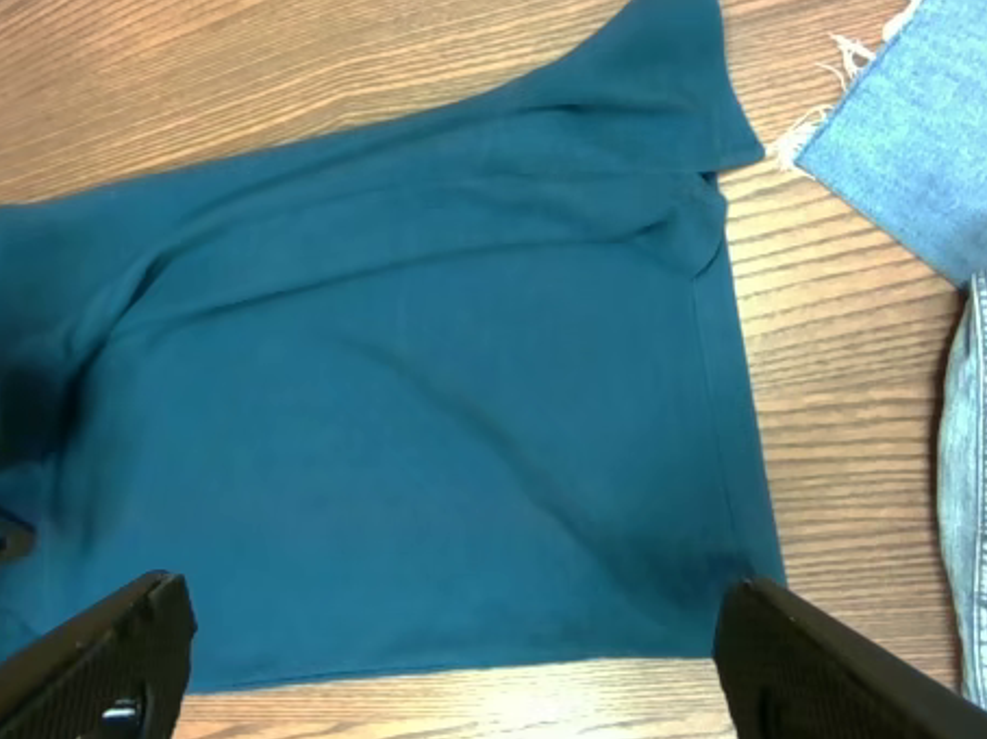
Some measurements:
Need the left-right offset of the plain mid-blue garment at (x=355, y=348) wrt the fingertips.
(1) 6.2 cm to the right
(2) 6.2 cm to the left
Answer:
(2) 6.2 cm to the left
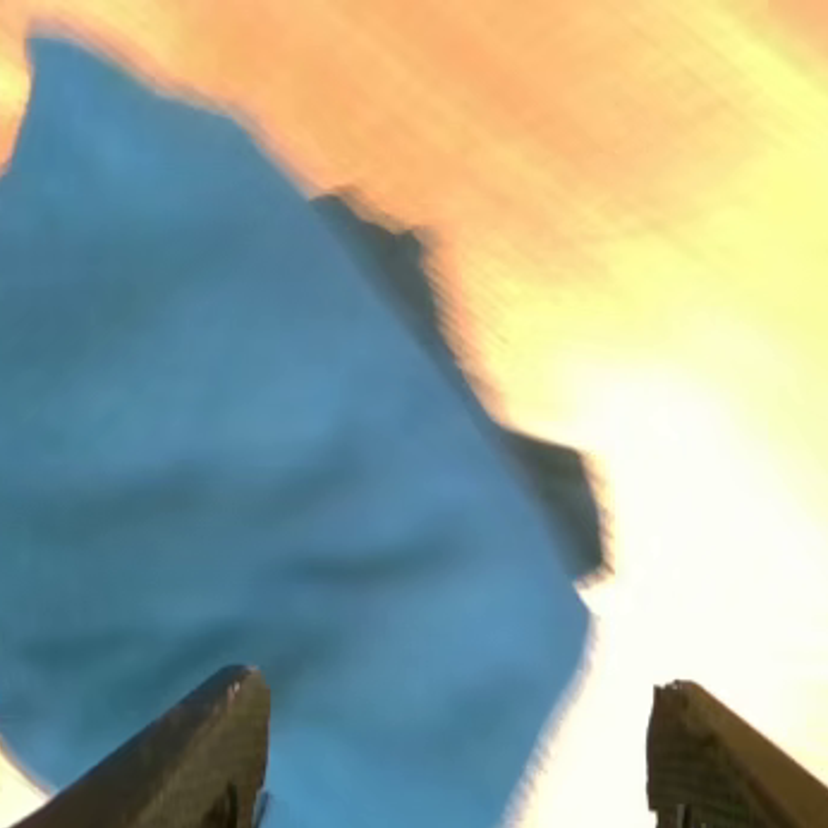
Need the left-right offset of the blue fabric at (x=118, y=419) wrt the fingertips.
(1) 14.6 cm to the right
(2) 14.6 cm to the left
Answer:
(2) 14.6 cm to the left
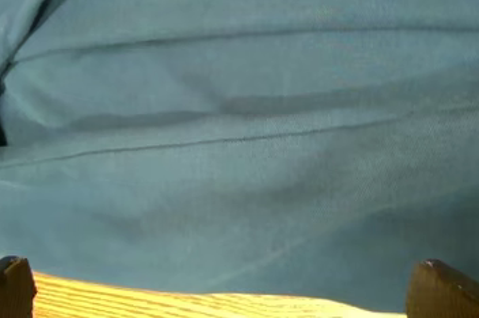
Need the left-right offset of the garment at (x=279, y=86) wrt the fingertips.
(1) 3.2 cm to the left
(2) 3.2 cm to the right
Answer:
(2) 3.2 cm to the right
